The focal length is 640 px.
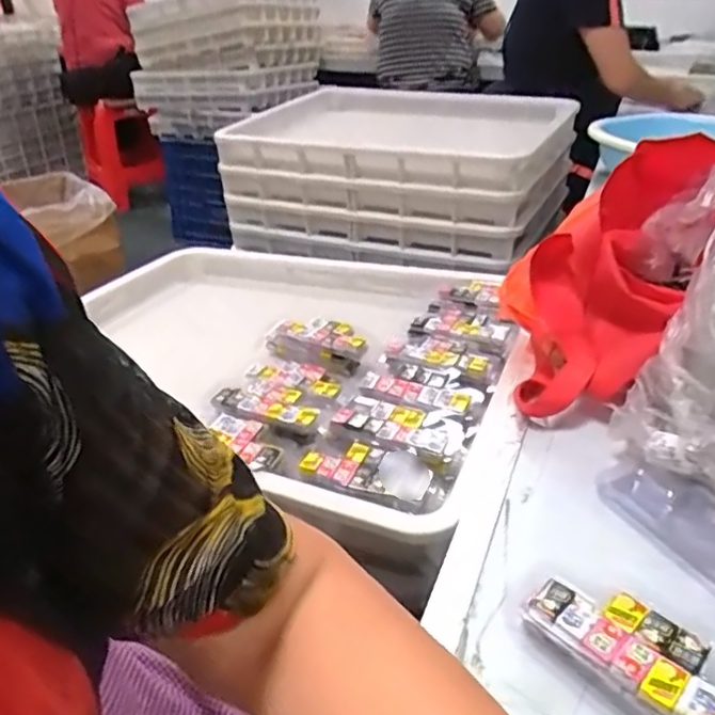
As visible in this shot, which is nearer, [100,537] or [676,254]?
[100,537]

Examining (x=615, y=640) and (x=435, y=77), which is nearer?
(x=615, y=640)

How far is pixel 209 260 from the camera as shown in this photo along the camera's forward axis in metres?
1.096

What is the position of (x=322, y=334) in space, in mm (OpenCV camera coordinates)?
(-43, -28, 789)

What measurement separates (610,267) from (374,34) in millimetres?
2075

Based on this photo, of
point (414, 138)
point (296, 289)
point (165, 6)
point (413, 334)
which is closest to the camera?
point (413, 334)

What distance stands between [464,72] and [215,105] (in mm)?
824

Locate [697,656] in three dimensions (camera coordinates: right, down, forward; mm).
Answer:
(181, 159, 343)

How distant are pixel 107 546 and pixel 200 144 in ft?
7.690

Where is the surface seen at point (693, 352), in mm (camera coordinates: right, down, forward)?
(233, -3, 446)

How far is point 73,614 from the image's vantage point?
21.6cm

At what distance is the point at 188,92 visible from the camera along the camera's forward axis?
2.157 meters

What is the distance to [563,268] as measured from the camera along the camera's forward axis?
590 millimetres

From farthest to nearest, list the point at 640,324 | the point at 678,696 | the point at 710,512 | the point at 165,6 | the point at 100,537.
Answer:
the point at 165,6, the point at 640,324, the point at 710,512, the point at 678,696, the point at 100,537

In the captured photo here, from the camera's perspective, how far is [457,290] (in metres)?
0.856

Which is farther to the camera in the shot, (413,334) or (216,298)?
(216,298)

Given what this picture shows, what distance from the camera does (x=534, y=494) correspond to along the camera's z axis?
1.594 ft

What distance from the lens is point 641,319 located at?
53.8cm

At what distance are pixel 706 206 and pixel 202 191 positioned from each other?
219.5 centimetres

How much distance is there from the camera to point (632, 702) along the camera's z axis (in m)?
0.335

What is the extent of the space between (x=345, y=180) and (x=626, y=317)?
0.701m

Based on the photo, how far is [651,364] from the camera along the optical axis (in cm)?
49.2

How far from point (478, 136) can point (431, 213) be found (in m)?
0.286
